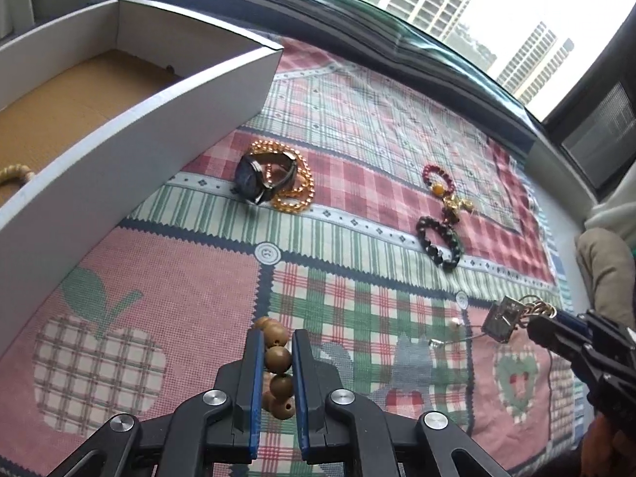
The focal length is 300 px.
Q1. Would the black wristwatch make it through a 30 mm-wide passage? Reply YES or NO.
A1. NO

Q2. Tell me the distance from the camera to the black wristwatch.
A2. 270 mm

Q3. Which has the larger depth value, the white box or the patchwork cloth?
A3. the patchwork cloth

